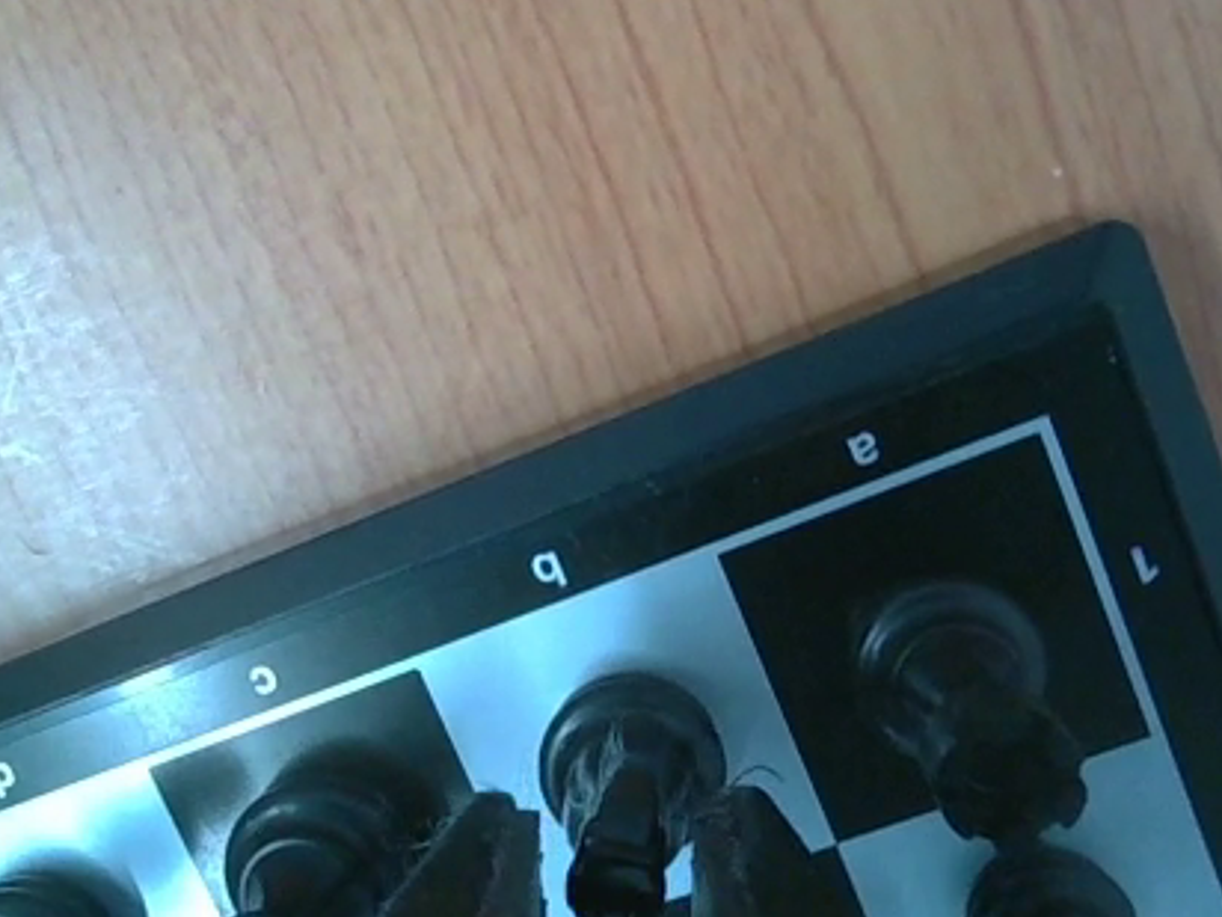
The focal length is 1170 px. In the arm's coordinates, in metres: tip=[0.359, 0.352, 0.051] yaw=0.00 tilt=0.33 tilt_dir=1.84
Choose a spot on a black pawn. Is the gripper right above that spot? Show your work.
Black pawn: at (630, 749)
Going straight down, the gripper lands at: (613, 846)
Error right in the picture ≈ 0.001 m
Error up in the picture ≈ 0.004 m
Picture right, in the arm's axes = (cos(yaw), sin(yaw)) = (cos(0.00), sin(0.00)) = (1.000, 0.000)
Picture up, in the arm's axes = (-sin(yaw), cos(yaw)) = (0.000, 1.000)
Move = error right × picture right + error up × picture up = 0.001 × (1.000, 0.000) + 0.004 × (0.000, 1.000) = (0.001, 0.004) m
Goal = tip + move = (0.359, 0.352) + (0.001, 0.004) = (0.360, 0.356) m
Distance to move = √(0.001² + 0.004²) = 0.004 m
Lined up (within 0.02 m)? 0.004 < 0.02, so yes
